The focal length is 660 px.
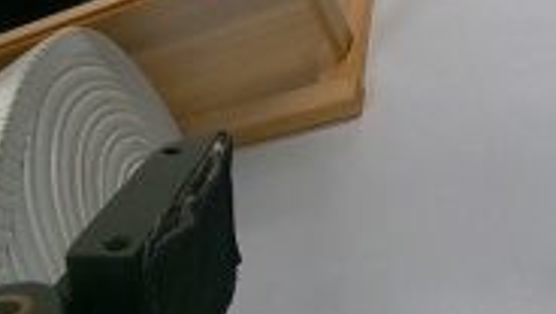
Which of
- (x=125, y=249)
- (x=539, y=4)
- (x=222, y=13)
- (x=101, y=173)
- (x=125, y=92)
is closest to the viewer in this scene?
(x=125, y=249)

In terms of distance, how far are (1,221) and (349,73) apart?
17.6 centimetres

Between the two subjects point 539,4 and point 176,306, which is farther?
point 539,4

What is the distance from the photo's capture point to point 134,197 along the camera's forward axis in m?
0.09

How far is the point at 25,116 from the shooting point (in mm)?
198

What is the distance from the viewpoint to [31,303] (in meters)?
0.07

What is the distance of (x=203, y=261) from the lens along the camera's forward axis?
0.09 m

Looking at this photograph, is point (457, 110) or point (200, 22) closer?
point (457, 110)

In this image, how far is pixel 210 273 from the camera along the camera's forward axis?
0.304ft

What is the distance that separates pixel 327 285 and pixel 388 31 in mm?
154

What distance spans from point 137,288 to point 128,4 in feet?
1.57

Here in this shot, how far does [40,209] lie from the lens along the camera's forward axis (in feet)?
0.62

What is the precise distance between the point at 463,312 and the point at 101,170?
4.88 inches

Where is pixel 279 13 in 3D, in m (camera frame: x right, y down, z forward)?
(0.002, -0.086, 0.396)

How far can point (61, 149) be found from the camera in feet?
0.68

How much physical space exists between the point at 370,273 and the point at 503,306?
50mm

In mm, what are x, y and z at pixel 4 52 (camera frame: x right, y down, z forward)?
(-217, -85, 562)

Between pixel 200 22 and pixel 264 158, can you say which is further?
pixel 200 22

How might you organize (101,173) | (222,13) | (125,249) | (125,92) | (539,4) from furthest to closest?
1. (222,13)
2. (539,4)
3. (125,92)
4. (101,173)
5. (125,249)

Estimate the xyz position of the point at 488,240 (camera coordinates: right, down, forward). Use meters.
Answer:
(0.071, 0.028, 0.215)

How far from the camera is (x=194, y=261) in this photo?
0.09 metres

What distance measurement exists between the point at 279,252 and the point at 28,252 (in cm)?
10.2

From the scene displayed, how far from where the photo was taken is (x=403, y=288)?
218 millimetres
